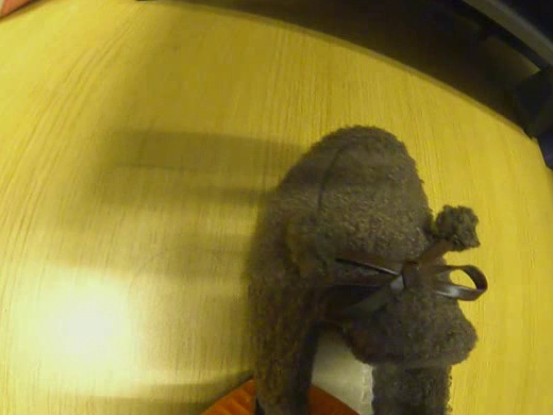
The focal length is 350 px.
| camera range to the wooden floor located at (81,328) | 0.131 m. |
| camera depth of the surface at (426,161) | 0.248 m. |
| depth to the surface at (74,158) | 0.163 m. |
